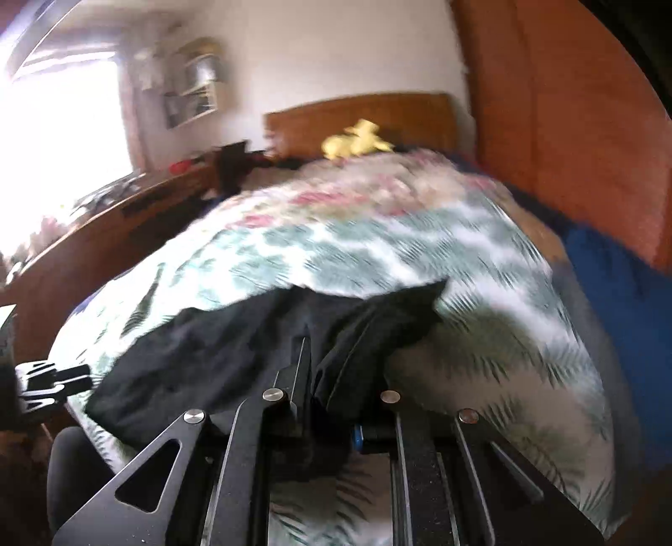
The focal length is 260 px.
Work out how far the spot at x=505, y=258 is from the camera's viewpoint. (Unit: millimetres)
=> About 410 mm from the camera.
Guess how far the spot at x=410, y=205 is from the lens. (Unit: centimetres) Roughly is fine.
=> 80 cm from the camera.
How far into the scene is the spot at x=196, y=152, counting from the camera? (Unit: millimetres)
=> That's 2075 mm.
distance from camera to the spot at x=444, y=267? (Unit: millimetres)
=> Its depth is about 462 mm.
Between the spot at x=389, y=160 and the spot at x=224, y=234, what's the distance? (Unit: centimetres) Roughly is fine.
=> roughly 110 cm
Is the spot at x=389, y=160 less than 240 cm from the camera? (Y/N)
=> Y
